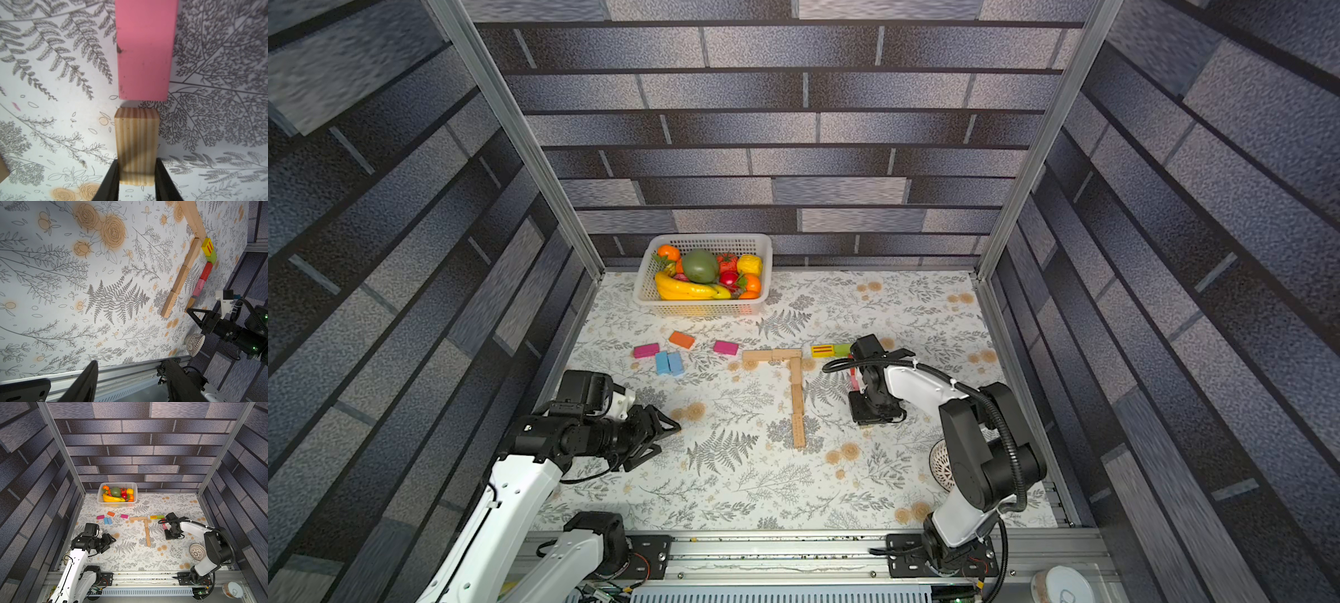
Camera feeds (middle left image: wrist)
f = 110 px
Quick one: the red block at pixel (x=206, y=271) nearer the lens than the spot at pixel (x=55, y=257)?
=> no
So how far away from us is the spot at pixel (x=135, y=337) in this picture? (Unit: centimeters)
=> 30.7 centimeters
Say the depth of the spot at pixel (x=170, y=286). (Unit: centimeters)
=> 32.6 centimeters
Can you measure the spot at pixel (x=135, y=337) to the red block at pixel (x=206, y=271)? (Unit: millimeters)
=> 344 millimeters
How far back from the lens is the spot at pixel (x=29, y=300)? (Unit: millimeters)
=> 139 millimeters
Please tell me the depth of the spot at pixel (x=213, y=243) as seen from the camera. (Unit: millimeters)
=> 402 millimeters
